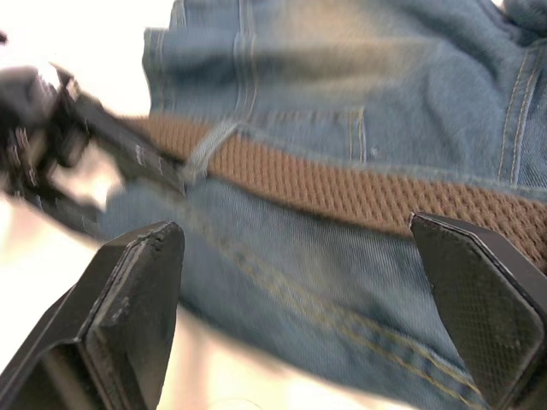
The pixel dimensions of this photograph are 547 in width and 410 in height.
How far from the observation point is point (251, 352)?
153 mm

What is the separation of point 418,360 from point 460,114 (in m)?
0.133

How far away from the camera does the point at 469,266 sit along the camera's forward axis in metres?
0.074

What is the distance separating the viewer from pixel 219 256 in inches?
6.97

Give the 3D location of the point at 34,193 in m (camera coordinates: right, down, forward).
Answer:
(-0.135, -0.002, 0.188)

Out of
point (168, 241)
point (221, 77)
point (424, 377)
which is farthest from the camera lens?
point (221, 77)

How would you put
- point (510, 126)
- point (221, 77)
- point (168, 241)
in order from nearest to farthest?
point (168, 241) < point (510, 126) < point (221, 77)

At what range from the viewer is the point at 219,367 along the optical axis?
15.1 cm

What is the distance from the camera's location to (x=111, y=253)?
0.237 feet

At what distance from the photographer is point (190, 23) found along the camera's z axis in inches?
12.07

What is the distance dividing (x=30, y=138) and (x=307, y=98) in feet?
0.552

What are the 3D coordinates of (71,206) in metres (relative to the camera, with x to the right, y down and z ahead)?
(-0.117, 0.006, 0.194)

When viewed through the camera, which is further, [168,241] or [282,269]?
[282,269]

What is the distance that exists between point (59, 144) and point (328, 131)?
161 millimetres

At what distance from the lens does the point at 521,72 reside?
0.195 metres

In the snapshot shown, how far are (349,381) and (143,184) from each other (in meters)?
0.154

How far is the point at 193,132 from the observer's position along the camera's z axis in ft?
0.701

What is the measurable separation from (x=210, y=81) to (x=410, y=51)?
14.6 centimetres

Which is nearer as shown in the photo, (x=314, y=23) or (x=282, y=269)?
(x=282, y=269)

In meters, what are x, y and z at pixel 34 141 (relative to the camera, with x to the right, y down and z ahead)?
(-0.127, -0.030, 0.177)

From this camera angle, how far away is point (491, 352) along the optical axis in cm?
6.7

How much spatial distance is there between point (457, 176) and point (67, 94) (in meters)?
0.211

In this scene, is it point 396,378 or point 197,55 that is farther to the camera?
point 197,55
